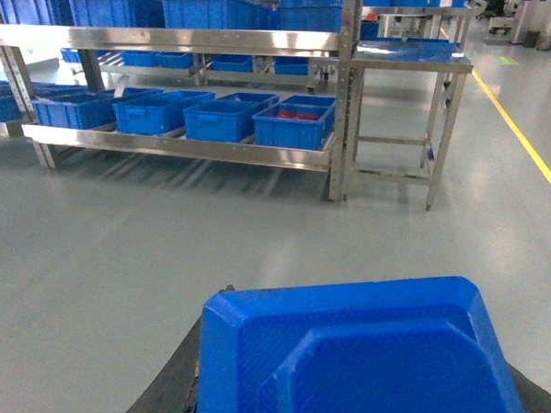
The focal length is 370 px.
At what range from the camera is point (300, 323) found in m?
0.065

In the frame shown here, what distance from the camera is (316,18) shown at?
1992 millimetres

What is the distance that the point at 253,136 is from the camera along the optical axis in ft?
6.786

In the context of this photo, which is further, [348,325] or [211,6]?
[211,6]

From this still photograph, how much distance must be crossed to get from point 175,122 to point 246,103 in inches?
17.53

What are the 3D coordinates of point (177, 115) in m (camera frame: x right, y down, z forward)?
(-0.580, -0.538, 2.233)

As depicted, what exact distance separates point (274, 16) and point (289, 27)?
12.93 inches

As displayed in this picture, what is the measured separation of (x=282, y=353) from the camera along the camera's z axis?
0.211ft

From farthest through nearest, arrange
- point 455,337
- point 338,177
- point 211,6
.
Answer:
1. point 338,177
2. point 211,6
3. point 455,337

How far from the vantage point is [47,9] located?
190.7 cm

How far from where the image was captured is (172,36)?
1746mm

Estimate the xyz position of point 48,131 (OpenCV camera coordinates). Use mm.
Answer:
(-1335, -443, 2231)

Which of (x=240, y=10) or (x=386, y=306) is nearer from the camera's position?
(x=386, y=306)

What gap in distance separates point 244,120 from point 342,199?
71.7 cm

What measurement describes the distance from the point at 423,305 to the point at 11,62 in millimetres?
2743

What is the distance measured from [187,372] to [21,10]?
8.163 ft

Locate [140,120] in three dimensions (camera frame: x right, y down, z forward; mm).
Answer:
(-763, -488, 2139)

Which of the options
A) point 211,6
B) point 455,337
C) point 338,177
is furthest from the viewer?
point 338,177

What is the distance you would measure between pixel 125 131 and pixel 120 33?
21.95 inches

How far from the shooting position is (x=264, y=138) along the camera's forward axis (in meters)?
1.923

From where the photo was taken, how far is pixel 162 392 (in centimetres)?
6.7

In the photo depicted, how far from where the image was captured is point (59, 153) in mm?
2619

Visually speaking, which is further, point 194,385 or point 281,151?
point 281,151
